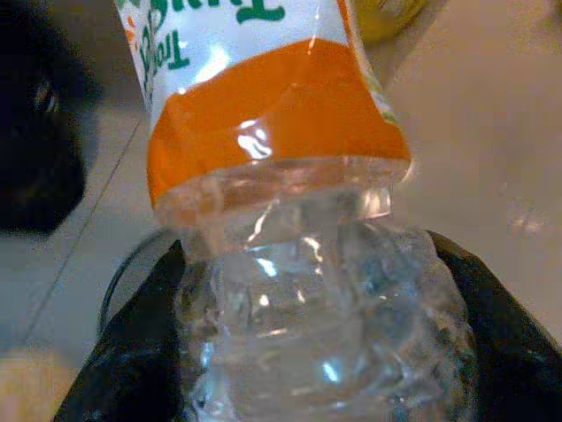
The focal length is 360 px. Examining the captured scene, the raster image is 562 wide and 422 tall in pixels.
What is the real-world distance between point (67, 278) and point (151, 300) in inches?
27.13

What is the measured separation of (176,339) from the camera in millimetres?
62

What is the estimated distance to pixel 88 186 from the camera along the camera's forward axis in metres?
0.719

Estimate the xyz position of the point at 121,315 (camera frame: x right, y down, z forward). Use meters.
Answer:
(-0.029, 0.019, 0.064)

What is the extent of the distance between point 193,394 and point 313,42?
6.5 cm

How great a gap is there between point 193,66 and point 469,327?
69mm

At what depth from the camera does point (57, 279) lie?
2.114ft

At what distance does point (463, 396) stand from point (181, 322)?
5.1cm

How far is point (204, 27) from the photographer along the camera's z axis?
0.063 meters

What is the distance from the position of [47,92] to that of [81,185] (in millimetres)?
225

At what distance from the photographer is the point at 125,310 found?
0.065 m

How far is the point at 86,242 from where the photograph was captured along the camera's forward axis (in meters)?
0.668

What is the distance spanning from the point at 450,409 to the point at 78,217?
0.755m

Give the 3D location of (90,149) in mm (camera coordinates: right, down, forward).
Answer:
(-406, -131, 759)

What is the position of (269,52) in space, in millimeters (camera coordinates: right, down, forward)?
(-2, -28, 63)

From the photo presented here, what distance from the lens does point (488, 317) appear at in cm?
6.3

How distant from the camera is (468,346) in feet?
0.209

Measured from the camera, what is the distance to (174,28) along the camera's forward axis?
0.064 meters
